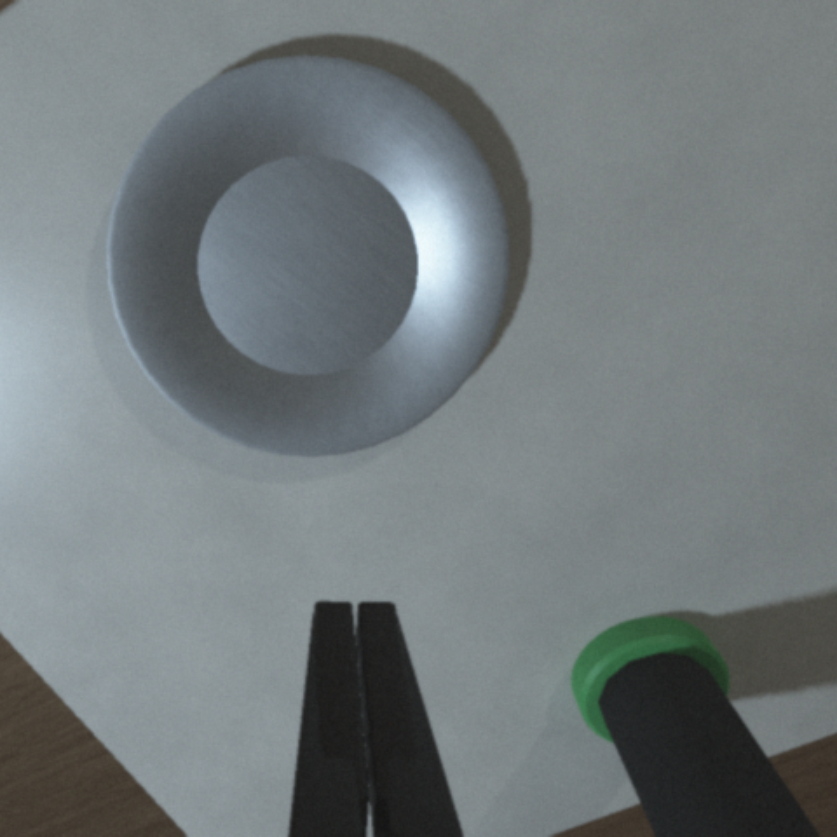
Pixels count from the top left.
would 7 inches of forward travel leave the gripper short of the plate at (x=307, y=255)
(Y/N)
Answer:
Y
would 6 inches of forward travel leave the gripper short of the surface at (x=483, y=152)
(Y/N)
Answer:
Y
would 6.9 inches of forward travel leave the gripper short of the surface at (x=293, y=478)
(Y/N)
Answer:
Y
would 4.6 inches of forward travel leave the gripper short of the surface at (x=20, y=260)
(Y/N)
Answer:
Y
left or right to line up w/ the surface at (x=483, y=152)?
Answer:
Right, no doubt.
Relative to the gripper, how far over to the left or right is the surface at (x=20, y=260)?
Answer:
15.0 centimeters to the left, roughly.
